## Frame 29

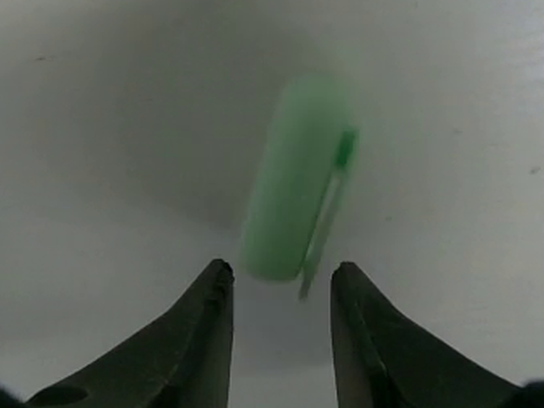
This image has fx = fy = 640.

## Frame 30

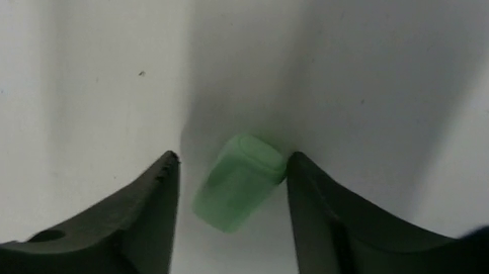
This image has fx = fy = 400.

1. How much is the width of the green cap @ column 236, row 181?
2.2 cm.
